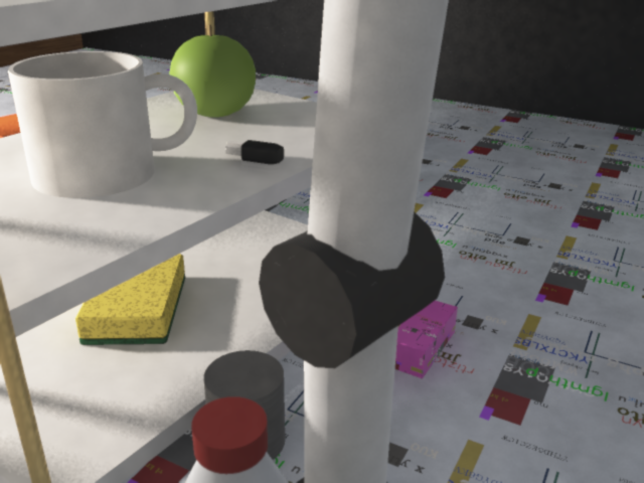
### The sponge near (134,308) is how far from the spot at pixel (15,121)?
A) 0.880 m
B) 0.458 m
B

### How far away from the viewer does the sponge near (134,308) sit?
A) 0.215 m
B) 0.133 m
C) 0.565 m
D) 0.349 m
C

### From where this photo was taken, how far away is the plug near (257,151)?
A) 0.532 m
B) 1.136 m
A

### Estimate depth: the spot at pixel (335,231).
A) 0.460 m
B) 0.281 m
B

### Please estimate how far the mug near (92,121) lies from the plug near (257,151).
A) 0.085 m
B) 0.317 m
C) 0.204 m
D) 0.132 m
D

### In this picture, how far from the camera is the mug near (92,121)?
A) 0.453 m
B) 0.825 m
A

